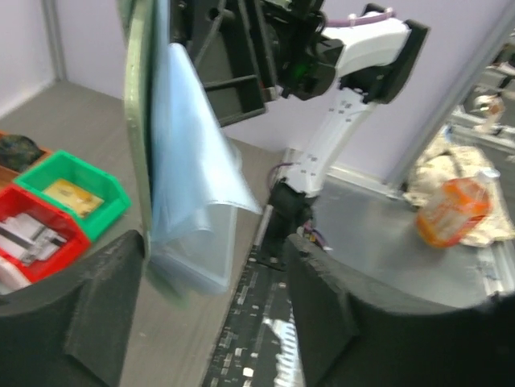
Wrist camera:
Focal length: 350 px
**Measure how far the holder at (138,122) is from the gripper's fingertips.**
5.6cm from the fingertips.

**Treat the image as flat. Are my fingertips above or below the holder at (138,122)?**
The fingertips appear below the holder at (138,122) in the image.

